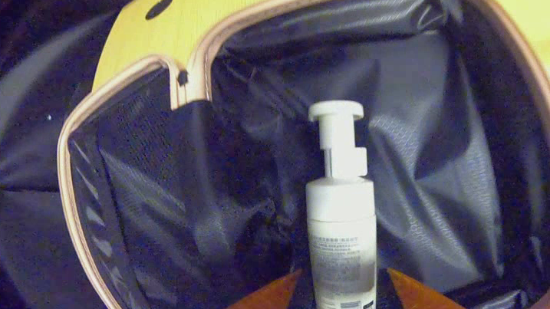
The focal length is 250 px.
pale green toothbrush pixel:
Not in the image
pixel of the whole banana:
Not in frame
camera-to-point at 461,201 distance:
14.8 centimetres
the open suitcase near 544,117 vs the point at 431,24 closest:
The open suitcase near 544,117
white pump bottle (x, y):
341,225
